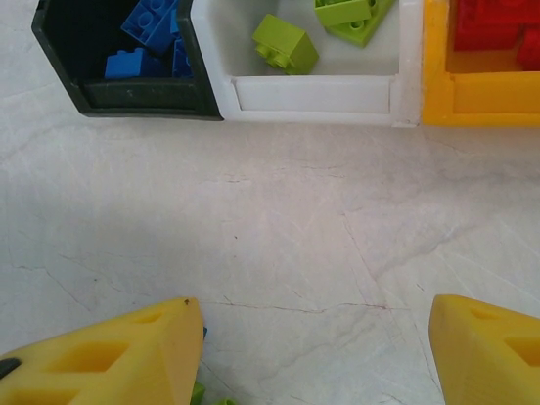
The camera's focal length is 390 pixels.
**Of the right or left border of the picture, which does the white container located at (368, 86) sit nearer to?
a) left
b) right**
b

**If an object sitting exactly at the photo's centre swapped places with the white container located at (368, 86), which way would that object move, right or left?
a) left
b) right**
b

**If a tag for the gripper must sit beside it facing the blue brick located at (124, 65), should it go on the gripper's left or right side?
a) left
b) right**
a

